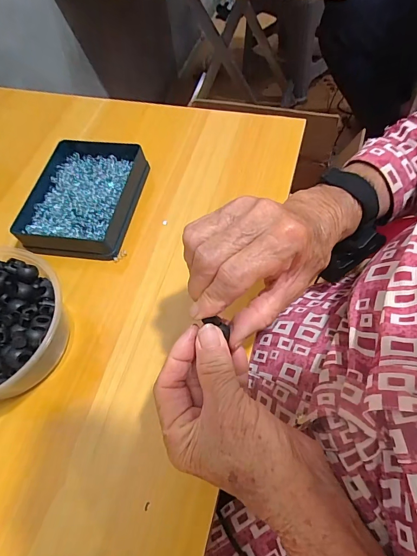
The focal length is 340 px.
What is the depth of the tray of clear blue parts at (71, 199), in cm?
39.3
